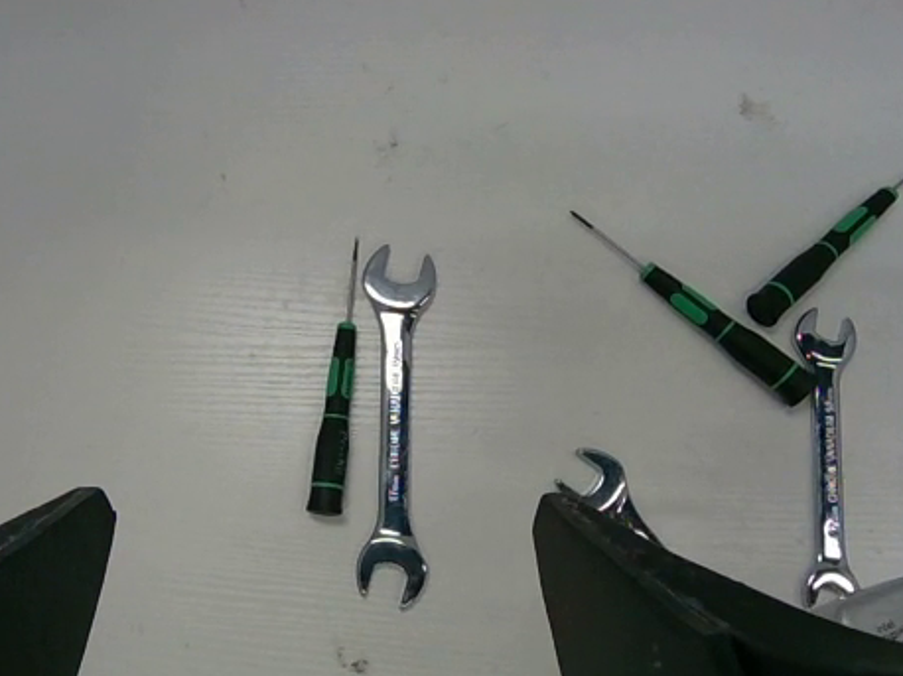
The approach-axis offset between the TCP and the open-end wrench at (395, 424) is 161 millimeters.
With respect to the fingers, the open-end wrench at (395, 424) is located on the right.
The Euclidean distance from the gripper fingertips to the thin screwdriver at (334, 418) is 232 millimeters.
